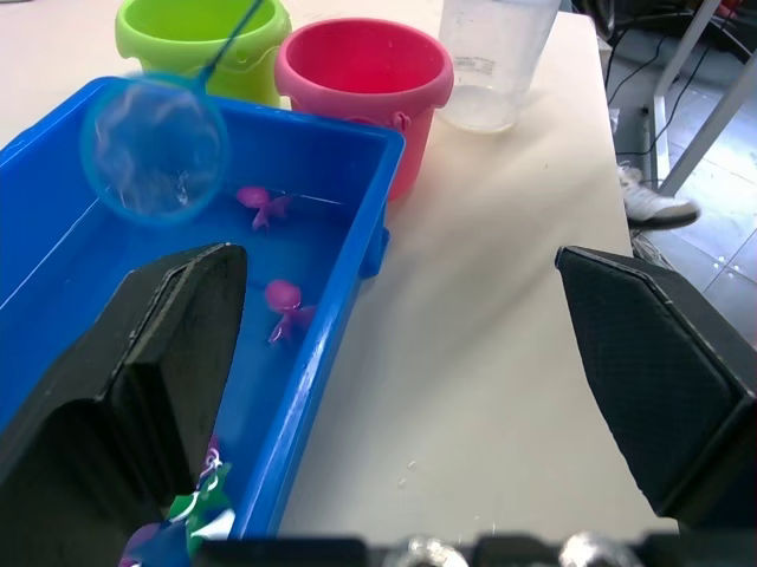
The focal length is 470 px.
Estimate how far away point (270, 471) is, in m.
0.153
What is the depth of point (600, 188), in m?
0.389
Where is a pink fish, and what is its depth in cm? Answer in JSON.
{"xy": [253, 197], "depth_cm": 30.8}
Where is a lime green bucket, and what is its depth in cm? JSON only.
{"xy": [174, 50], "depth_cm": 30.4}
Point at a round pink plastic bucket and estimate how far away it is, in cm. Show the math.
Pixel: (358, 70)
Opposite edges: (311, 24), (427, 132)
Apparent span = sqrt((427 - 311)**2 + (132 - 24)**2) = 158 px
Physical span ~ 11.2 cm
Distance = focal length * physical span / apparent span = 470 * 11.2 / 158 = 33.3 cm
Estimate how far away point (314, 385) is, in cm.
18.2
